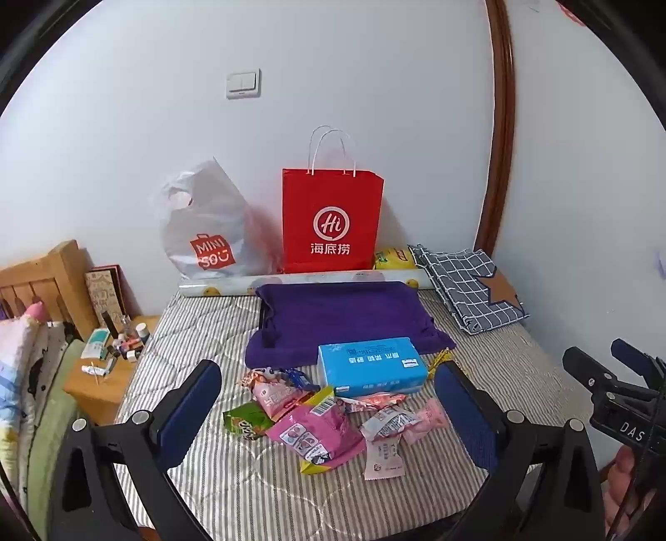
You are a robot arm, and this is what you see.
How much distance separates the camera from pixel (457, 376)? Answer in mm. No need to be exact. 88
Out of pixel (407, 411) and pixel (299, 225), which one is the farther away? pixel (299, 225)
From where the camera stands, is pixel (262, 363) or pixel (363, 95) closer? pixel (262, 363)
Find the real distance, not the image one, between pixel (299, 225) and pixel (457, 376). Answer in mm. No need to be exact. 536
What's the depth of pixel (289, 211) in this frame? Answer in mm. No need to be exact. 556
